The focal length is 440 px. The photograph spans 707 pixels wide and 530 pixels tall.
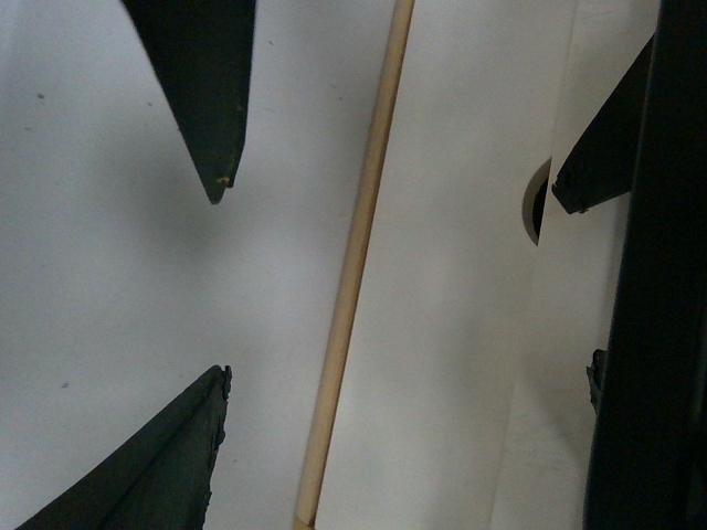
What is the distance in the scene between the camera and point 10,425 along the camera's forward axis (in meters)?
0.153

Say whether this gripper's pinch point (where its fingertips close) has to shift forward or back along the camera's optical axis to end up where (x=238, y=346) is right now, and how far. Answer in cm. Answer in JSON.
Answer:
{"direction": "forward", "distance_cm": 10.4}

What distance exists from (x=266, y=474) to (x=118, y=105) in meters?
0.180

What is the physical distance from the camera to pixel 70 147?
0.522 feet

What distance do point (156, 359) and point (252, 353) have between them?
4.4cm

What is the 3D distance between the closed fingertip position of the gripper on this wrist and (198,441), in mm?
43

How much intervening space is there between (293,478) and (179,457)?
0.552 feet

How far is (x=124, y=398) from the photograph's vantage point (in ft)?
0.574

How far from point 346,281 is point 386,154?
7.0cm

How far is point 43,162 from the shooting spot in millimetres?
155

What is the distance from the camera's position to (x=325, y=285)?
0.771ft

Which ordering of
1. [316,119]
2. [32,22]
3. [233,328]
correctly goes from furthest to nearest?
[316,119], [233,328], [32,22]

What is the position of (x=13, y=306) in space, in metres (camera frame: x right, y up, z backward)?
(-0.118, -0.013, -0.152)

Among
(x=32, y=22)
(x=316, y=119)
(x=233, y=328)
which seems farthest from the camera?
(x=316, y=119)

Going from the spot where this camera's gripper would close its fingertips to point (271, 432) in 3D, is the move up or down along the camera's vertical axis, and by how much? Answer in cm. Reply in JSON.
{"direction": "down", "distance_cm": 5.9}

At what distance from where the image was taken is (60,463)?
162 mm

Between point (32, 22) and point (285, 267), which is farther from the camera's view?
point (285, 267)

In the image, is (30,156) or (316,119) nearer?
(30,156)

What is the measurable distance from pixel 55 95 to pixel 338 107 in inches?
5.01

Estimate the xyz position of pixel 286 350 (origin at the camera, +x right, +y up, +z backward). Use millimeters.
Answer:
(-34, -41, -222)

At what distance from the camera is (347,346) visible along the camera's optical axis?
0.761ft

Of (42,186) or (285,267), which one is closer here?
(42,186)

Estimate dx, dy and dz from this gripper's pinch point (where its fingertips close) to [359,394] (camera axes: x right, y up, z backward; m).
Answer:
(-0.005, -0.037, -0.110)

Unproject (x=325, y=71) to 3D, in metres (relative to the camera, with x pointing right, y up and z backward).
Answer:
(-0.015, 0.103, -0.227)

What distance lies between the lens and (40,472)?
159mm

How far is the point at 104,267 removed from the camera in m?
0.168

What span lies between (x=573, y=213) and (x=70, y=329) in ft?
0.571
